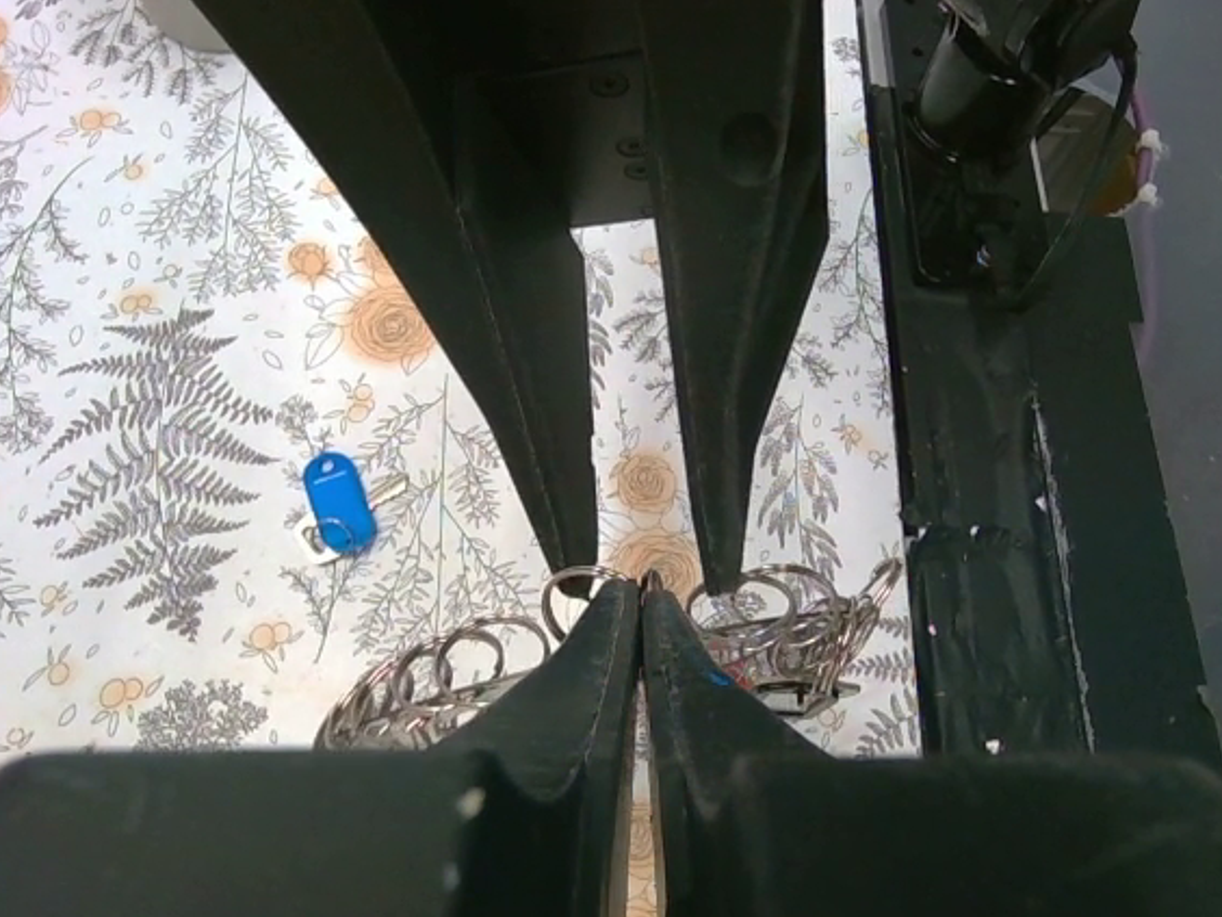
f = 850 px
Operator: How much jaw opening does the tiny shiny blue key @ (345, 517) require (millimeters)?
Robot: It measures about 23 millimeters.
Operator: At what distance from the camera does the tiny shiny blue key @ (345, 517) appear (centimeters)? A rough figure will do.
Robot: I'd estimate 36 centimeters.
